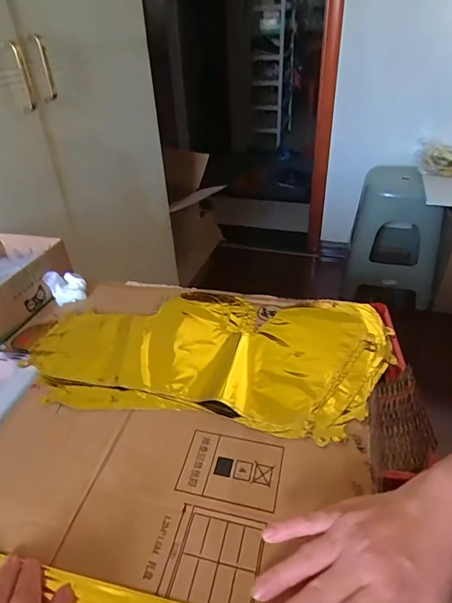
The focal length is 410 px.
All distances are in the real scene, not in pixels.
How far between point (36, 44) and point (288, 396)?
69.8 cm

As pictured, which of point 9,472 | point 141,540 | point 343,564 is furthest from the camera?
point 9,472

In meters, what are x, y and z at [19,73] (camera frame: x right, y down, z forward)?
(-0.333, -0.366, 0.653)

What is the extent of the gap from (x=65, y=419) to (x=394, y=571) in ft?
1.088

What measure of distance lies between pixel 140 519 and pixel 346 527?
170 mm

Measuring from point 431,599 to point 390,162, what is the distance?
7.309 feet

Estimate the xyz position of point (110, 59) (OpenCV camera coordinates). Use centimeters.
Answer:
(-32.5, -68.2, 114.8)

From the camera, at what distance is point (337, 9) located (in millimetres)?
1202

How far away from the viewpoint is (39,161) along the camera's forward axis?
76.8cm

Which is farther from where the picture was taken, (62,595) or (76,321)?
(76,321)

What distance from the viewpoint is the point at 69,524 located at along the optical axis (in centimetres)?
35.1

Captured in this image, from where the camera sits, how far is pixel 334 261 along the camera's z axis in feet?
7.954

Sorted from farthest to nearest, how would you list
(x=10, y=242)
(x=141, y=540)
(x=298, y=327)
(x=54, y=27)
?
(x=54, y=27)
(x=10, y=242)
(x=298, y=327)
(x=141, y=540)

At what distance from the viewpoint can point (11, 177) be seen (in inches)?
30.36

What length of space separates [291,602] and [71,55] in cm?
137.6

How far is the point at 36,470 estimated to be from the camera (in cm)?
39.0

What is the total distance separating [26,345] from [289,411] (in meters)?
0.355

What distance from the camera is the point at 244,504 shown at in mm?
356

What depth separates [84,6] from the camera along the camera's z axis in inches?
41.04

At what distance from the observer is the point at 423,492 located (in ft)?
0.994

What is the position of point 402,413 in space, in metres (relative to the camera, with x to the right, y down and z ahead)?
(0.321, 0.204, 0.750)

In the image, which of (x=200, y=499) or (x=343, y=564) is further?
(x=200, y=499)

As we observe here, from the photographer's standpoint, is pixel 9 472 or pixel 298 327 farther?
pixel 298 327
